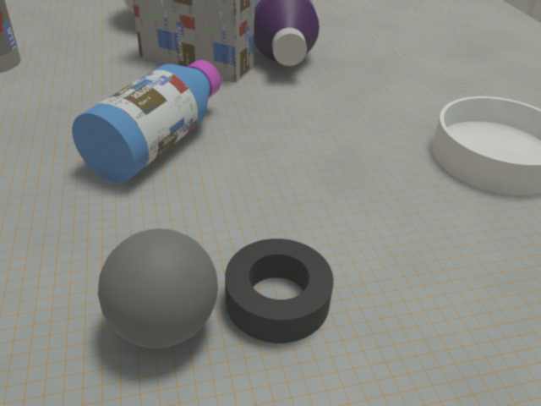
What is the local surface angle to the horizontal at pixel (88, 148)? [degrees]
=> 90°
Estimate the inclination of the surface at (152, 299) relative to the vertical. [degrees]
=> 40°
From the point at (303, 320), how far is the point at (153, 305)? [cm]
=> 7.5 cm
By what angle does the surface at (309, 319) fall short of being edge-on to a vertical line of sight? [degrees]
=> 0°
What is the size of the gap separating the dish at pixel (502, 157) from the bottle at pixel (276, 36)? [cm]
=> 13.3 cm
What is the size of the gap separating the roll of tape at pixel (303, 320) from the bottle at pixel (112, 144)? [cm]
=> 10.1 cm
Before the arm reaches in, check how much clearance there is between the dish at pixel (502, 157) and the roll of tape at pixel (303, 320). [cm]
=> 14.8 cm
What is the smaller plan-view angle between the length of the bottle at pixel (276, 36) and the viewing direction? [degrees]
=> 6°
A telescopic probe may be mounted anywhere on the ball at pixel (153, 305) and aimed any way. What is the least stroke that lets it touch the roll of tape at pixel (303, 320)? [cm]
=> 0.6 cm
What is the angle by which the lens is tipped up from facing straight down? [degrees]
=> 51°
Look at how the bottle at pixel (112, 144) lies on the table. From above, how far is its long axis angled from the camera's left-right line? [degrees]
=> 62°
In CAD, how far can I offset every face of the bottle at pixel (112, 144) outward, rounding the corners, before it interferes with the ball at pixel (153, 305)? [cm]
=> 8.5 cm
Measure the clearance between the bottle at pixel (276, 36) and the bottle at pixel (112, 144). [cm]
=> 6.8 cm
